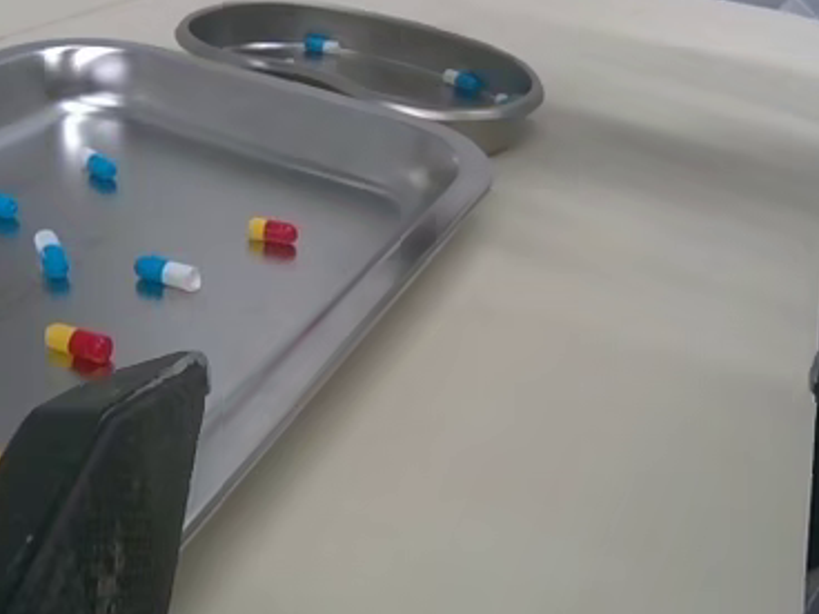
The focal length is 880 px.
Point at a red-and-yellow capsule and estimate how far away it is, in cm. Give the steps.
Position in the image: (87, 345)
Endpoints: (44, 335), (111, 352)
Apparent span = √((111 − 44)² + (352 − 335)²) = 69 px
Real span ≈ 1.9 cm
Depth = focal length × real span / apparent span = 880 × 1.9 / 69 = 24.2 cm
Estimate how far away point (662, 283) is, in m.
0.311
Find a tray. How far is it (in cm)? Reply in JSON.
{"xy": [395, 61], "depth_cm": 45.6}
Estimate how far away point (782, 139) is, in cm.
45.3
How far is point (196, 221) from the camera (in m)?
0.306
